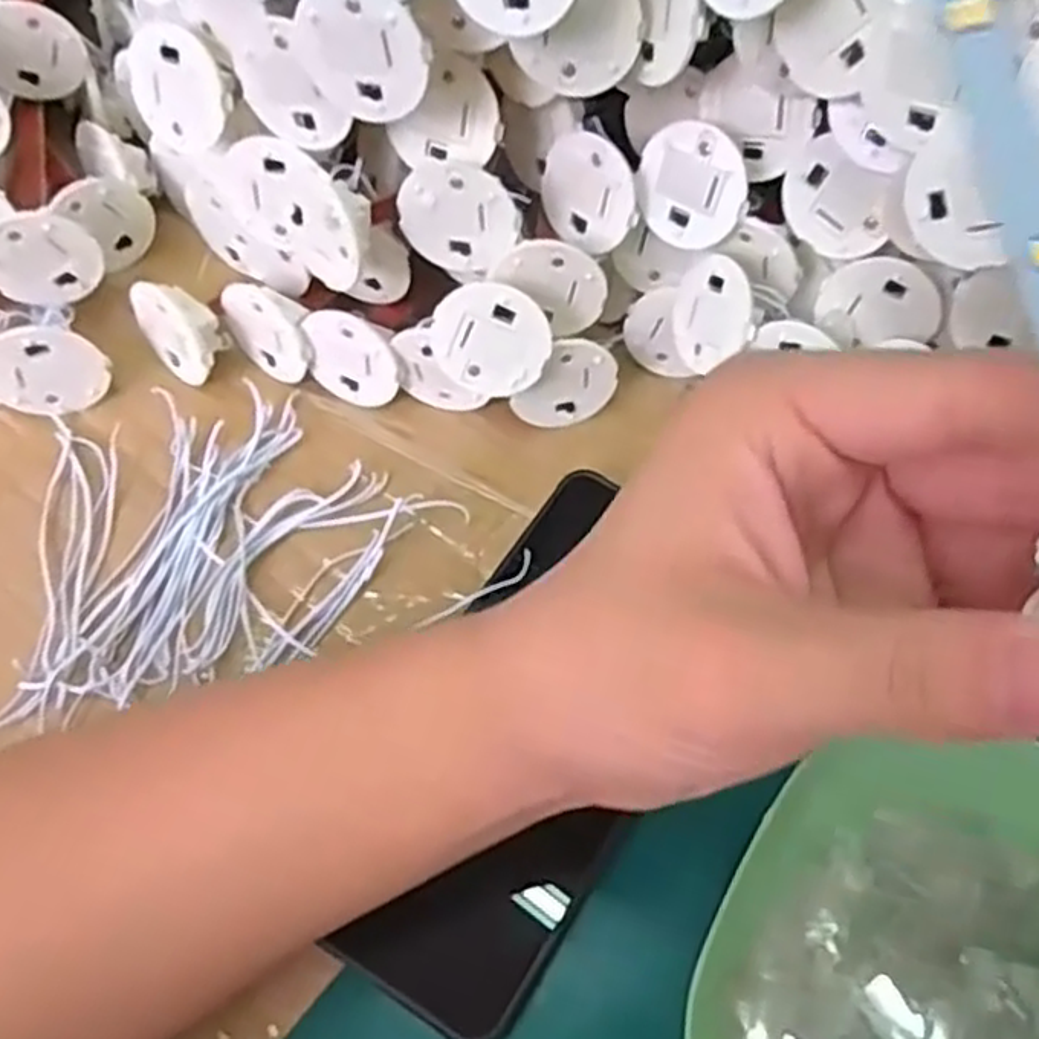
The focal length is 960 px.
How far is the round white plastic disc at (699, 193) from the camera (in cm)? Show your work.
Endpoints: (692, 119), (692, 251)
True size ≈ 4.3 cm
Apparent size = 251 − 119 = 132 px
Depth = focal length × true size / apparent size = 960 × 4.3 / 132 = 31.3 cm
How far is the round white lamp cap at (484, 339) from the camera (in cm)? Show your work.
Endpoints: (430, 339), (553, 339)
True size ≈ 4.0 cm
Apparent size = 553 − 430 = 123 px
Depth = focal length × true size / apparent size = 960 × 4.0 / 123 = 31.2 cm
